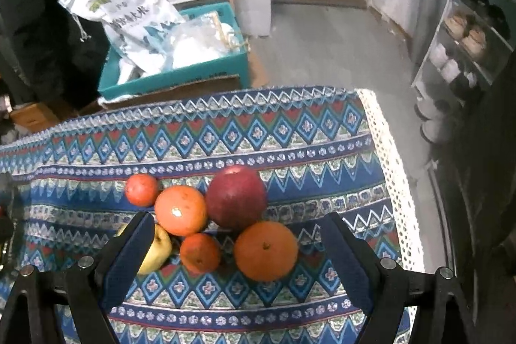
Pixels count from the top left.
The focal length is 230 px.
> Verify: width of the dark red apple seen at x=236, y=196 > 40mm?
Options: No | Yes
Yes
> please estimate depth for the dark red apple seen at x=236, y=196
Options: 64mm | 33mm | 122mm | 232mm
232mm
